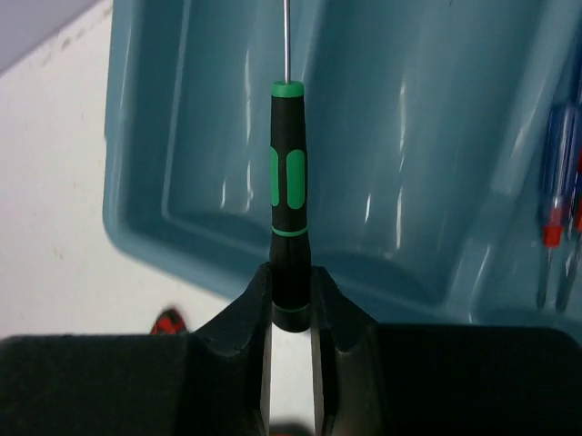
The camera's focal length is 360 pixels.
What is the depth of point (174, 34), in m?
0.261
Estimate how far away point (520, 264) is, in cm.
23.4
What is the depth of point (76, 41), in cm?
38.7
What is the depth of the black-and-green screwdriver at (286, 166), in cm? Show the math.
Actual size ≈ 1.2 cm
Opposite edges: (270, 166), (306, 166)
Apparent size = 306 - 270 = 36 px
Distance = focal length · actual size / apparent size = 360 · 1.2 / 36 = 12.0 cm
